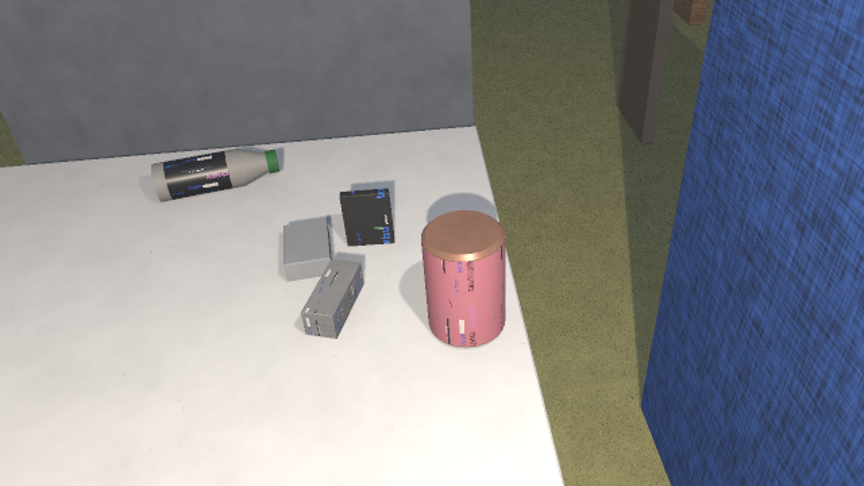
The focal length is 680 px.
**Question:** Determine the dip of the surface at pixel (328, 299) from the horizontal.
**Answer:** around 0 degrees

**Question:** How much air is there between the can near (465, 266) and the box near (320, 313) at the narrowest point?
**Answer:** around 8.1 centimetres

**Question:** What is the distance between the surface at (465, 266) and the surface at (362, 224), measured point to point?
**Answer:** around 21.5 centimetres

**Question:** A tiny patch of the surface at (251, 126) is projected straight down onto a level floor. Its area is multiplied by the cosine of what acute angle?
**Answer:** around 90 degrees

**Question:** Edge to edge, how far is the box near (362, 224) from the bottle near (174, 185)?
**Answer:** around 17.3 centimetres

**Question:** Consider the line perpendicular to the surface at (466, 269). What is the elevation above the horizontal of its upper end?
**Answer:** around 0 degrees

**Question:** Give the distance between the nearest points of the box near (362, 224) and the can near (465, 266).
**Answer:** around 11.8 centimetres

